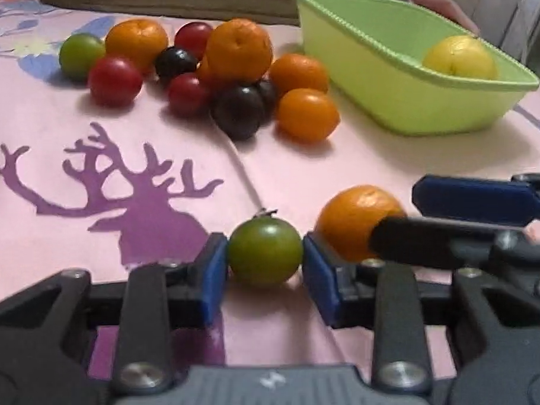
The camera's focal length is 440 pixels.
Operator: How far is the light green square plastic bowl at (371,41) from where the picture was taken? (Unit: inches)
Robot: Around 10.3 inches.
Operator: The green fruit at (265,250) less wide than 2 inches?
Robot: Yes.
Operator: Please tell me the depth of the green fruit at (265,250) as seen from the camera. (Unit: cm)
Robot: It's roughly 14.5 centimeters from the lens.
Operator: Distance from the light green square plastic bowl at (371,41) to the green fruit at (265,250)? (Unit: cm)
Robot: 16.5 centimeters
